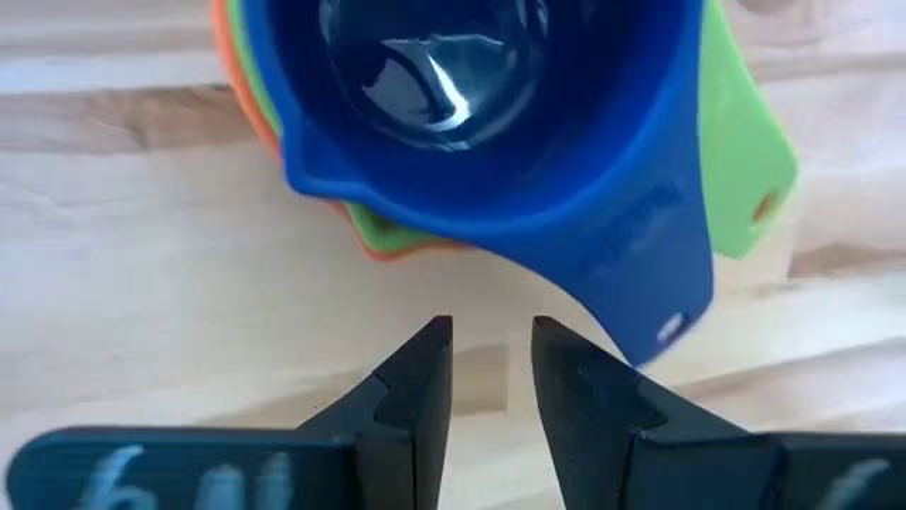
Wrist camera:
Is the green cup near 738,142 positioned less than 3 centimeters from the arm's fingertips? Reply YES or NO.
NO
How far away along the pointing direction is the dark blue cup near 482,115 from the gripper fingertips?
Roughly 1.5 inches.
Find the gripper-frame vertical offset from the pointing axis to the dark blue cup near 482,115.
1.9 inches up.
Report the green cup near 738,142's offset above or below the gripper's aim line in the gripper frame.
1.8 inches up.
